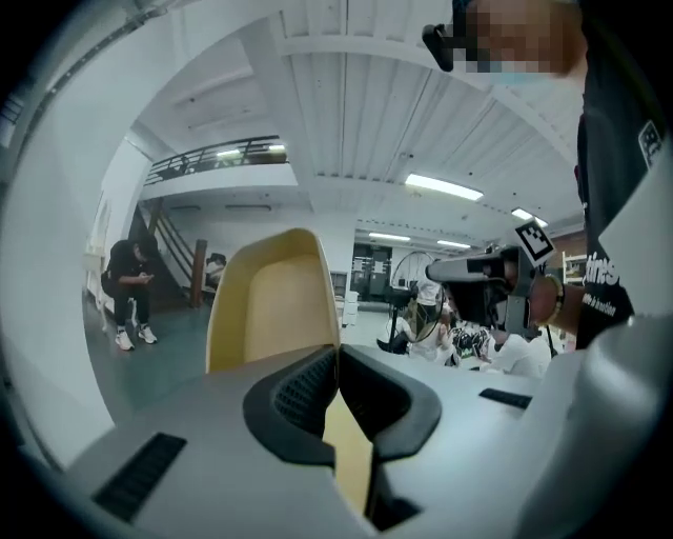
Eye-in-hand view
(1) What depth would a depth sensor at the camera report for the spot at (x=415, y=351)?
(A) 1.81 m (B) 1.12 m
Solution: (A)
(2) What depth would a depth sensor at the camera report for the spot at (x=446, y=218)?
(A) 3.74 m (B) 1.68 m (C) 2.51 m
Solution: (A)
(3) If you stretched a string from the spot at (x=447, y=276) straight to the spot at (x=343, y=212), how long would it be?
(A) 4.22 m (B) 2.90 m (C) 2.00 m (D) 1.37 m
Solution: (A)
(4) I'm wondering how far the spot at (x=446, y=218) is from the spot at (x=465, y=228).
(A) 0.56 m (B) 2.29 m (C) 4.66 m (D) 1.13 m
Solution: (D)
(5) Is it the spot at (x=229, y=220) or the spot at (x=447, y=276) that's farther from the camera?
(A) the spot at (x=229, y=220) (B) the spot at (x=447, y=276)
Solution: (A)
(6) what is distance of the spot at (x=465, y=228) to the camera
(A) 2.64 m (B) 4.14 m
Solution: (B)
(7) I'm wondering how far the spot at (x=229, y=220) is from the spot at (x=415, y=351).
(A) 10.39 m (B) 5.09 m
Solution: (B)
